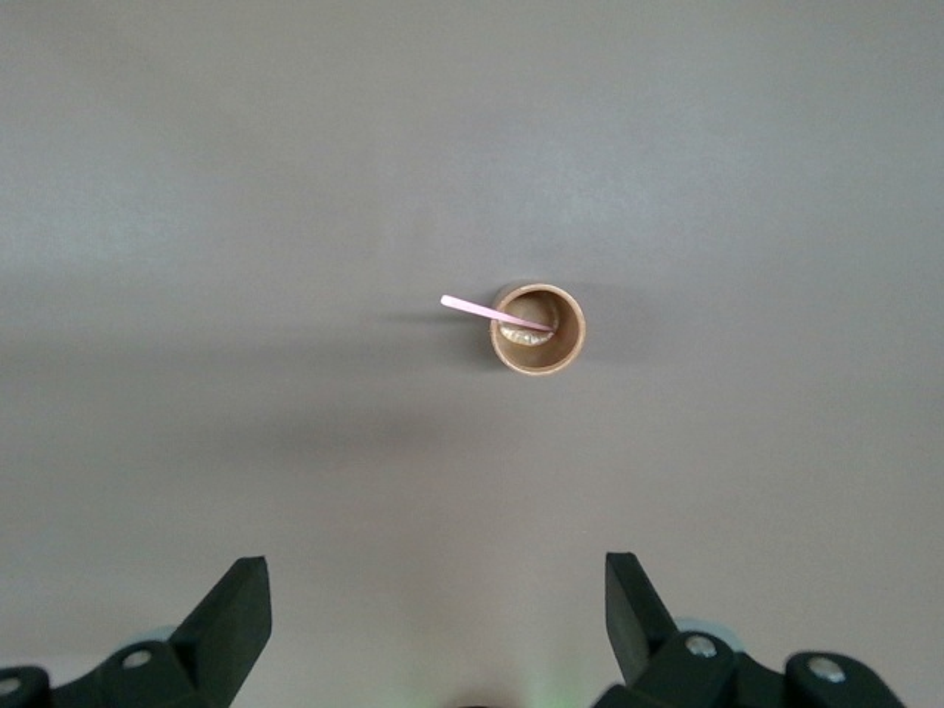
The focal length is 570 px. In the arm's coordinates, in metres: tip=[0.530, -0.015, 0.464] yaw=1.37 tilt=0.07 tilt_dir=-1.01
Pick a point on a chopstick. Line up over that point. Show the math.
Chopstick: at (496, 313)
Where the gripper would land: (482, 341)
Error right in the image ≈ 0.015 m
Error up in the image ≈ 0.043 m
Image right, in the arm's axes = (cos(yaw), sin(yaw)) = (cos(1.37), sin(1.37)) = (0.199, 0.980)
Image up, in the arm's axes = (-sin(yaw), cos(yaw)) = (-0.980, 0.199)
Move = error right × image right + error up × image up = 0.015 × (0.199, 0.980) + 0.043 × (-0.980, 0.199) = (-0.039, 0.023) m
Target = tip + move = (0.530, -0.015) + (-0.039, 0.023) = (0.491, 0.008) m
Distance to move = √((-0.039)² + 0.023²) = 0.045 m
Already lined up (within 0.02 m)? 0.045 ≥ 0.02, so no
